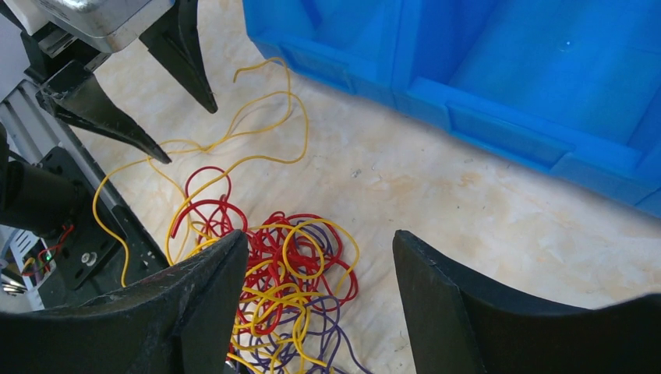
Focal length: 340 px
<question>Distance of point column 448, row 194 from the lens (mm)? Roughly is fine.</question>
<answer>244 mm</answer>
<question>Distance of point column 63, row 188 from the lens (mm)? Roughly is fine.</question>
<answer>350 mm</answer>
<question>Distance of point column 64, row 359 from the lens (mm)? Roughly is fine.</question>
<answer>49 mm</answer>
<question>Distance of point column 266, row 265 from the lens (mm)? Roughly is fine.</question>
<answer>240 mm</answer>
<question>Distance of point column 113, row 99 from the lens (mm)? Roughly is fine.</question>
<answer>432 mm</answer>
